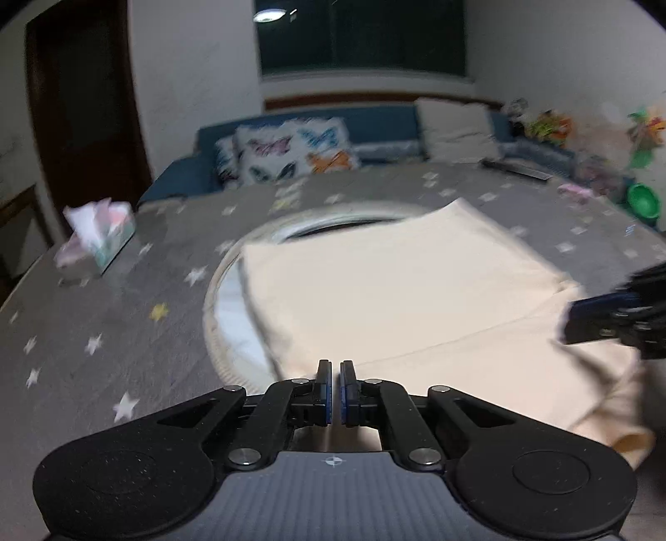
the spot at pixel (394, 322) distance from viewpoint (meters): 0.24
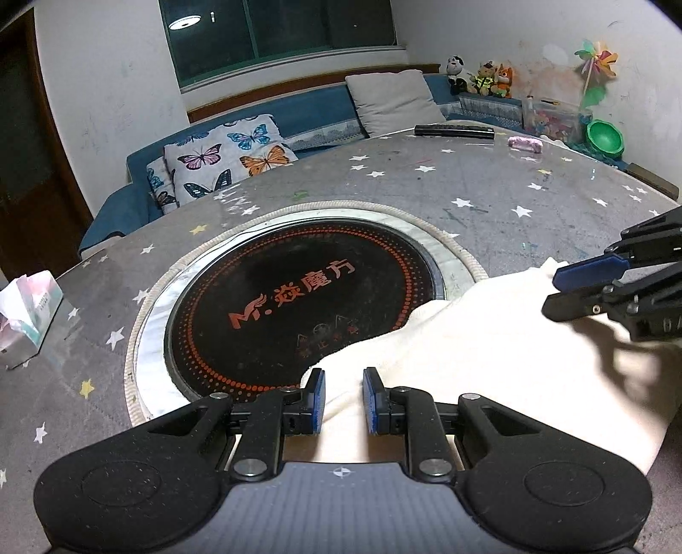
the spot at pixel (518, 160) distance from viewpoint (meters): 0.42
